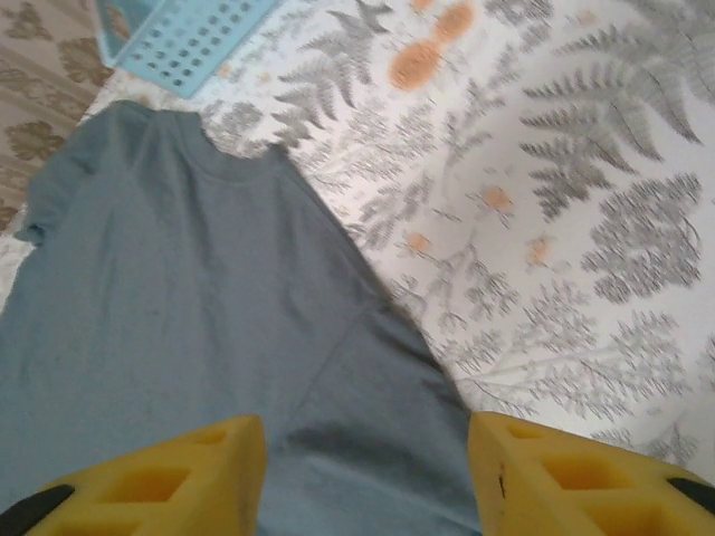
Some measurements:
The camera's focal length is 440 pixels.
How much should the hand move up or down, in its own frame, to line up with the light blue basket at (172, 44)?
A correction of 0.091 m up.
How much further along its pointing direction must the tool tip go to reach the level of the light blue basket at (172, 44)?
Still 0.395 m.
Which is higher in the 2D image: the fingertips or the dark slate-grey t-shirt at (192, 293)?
In the 2D image, the dark slate-grey t-shirt at (192, 293) appears higher than the fingertips.
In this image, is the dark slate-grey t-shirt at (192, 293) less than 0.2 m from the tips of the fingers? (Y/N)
N.
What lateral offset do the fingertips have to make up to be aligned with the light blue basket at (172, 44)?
Should be 0.177 m left.
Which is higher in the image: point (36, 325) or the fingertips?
Point (36, 325) is higher in the image.
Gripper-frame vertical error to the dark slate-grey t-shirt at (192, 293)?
Move the gripper 0.119 m down.
